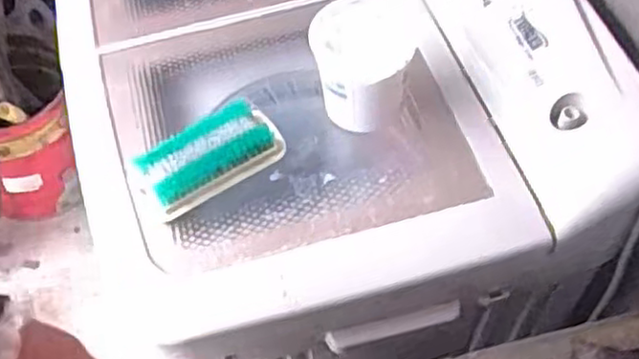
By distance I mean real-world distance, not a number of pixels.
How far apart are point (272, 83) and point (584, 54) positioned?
1.063 ft

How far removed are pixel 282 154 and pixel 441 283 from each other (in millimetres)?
180

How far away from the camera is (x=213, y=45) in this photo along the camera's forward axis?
2.483 ft

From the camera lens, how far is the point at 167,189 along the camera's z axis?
60.2 cm

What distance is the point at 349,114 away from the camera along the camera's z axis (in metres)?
0.640

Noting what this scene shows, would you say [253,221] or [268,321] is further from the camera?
[253,221]

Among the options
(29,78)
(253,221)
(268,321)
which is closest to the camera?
(268,321)

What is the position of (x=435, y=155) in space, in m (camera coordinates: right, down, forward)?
(0.103, -0.021, 0.633)

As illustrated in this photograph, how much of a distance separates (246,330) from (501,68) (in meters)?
0.327

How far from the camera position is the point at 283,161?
2.102 ft

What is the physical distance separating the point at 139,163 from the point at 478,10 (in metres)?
0.353

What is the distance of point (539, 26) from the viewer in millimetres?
642

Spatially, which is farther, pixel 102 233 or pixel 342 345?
pixel 102 233

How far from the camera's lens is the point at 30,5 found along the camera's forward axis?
5.273 feet

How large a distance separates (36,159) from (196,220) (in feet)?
3.692

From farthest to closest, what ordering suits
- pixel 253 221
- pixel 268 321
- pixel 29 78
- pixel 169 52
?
pixel 29 78, pixel 169 52, pixel 253 221, pixel 268 321

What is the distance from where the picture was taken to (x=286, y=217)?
2.002 ft

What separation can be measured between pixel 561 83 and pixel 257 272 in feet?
0.993

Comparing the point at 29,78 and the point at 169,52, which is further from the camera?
the point at 29,78

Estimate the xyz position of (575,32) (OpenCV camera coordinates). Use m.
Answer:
(0.220, -0.127, 0.620)

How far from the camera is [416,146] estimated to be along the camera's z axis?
64.4 cm

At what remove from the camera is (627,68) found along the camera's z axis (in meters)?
0.592

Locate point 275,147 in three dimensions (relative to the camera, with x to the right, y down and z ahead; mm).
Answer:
(-39, -28, 631)
